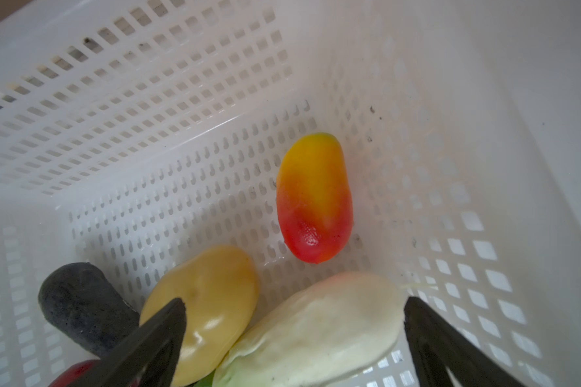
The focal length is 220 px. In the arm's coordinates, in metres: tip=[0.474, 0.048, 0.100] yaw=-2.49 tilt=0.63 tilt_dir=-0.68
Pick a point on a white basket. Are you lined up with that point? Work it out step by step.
White basket: at (147, 103)
Where the gripper would land if lowered vertically: (310, 270)
Error right in the image ≈ -0.112 m
Error up in the image ≈ 0.115 m
Image right, in the arm's axes = (cos(yaw), sin(yaw)) = (cos(-2.49), sin(-2.49)) = (-0.795, -0.606)
Image up, in the arm's axes = (-sin(yaw), cos(yaw)) = (0.606, -0.795)
Move = error right · image right + error up · image up = -0.112 · (-0.795, -0.606) + 0.115 · (0.606, -0.795) = (0.159, -0.024) m
Target = tip + move = (0.474, 0.048) + (0.159, -0.024) = (0.633, 0.024) m
Length of the move = √(0.159² + (-0.024)²) = 0.161 m
Lined up (within 0.02 m)? 0.161 ≥ 0.02, so no
